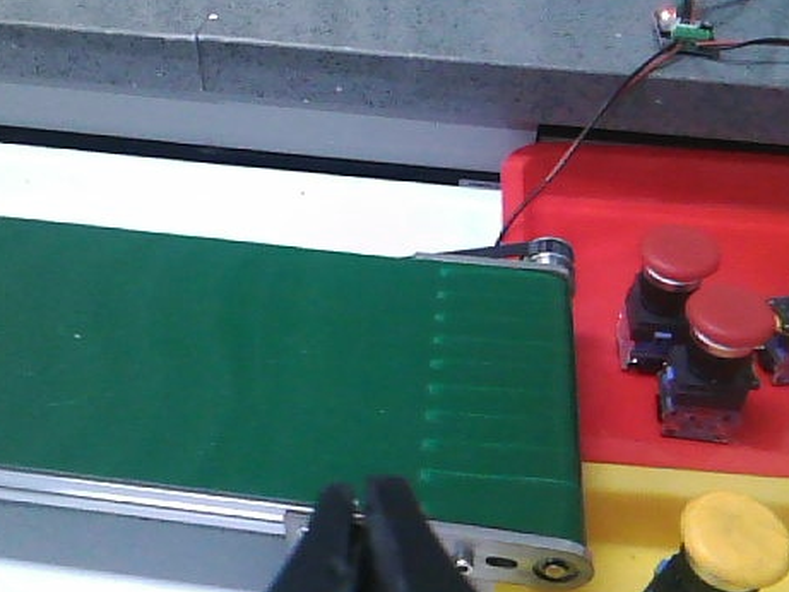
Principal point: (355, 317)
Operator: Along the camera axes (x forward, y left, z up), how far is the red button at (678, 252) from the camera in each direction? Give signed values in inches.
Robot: [16.2, -6.2, 1.2]
